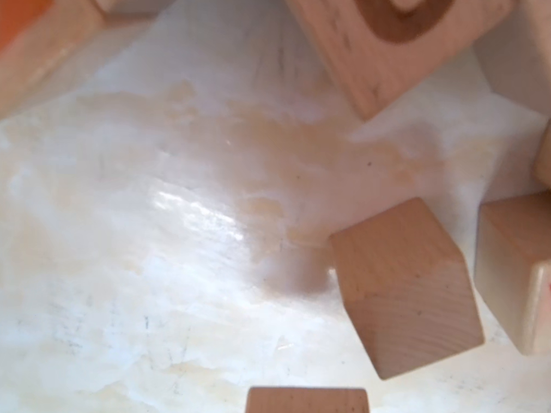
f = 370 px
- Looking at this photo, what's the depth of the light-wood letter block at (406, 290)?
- 3.3 in.
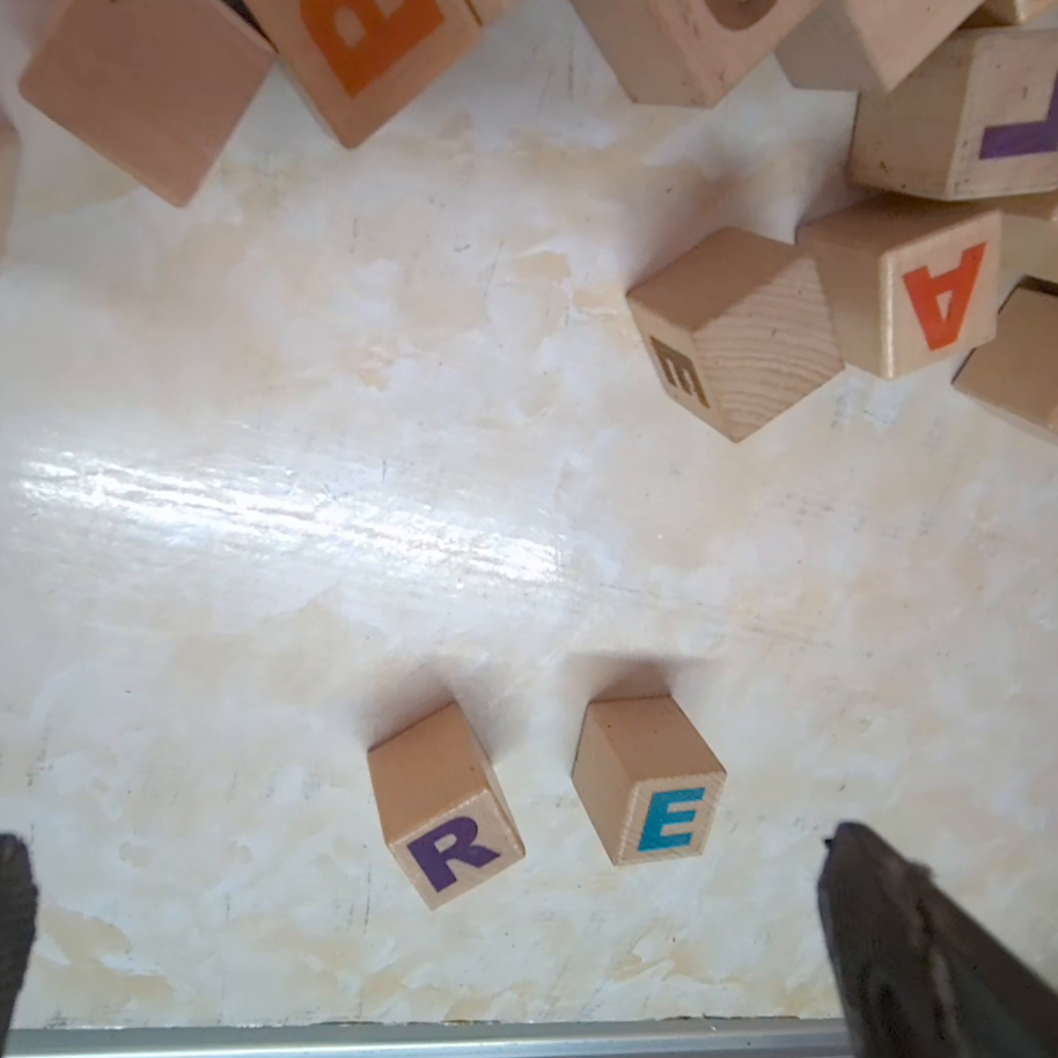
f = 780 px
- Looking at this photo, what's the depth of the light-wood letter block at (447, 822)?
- 7.6 in.
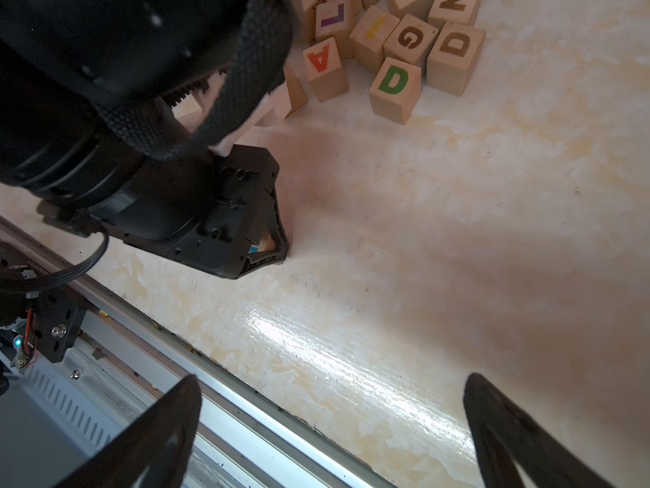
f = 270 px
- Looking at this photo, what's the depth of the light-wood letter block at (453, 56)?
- 7.6 in.
